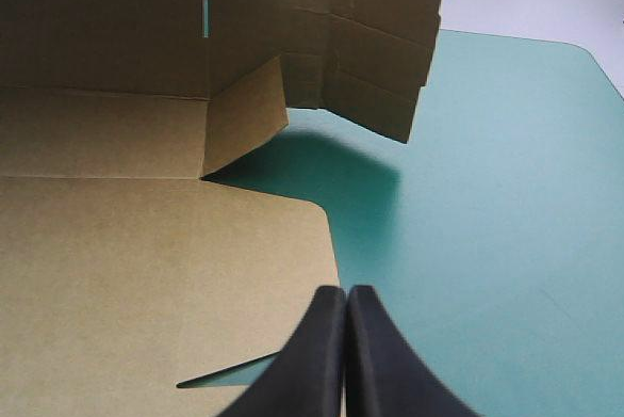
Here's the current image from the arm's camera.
Prompt: If I want the fingers aimed exactly at the thin slit at <229, 370>, how do I shift them without going forward? Report lengths in inches. A rough figure will do.
Response: Left 2 inches, down 5 inches.

Prompt: If we only count the gripper's forward direction, how far is the thin slit at <229, 370> from the fingertips? Report lengths in inches. A rough figure will do.
Response: 5 inches.

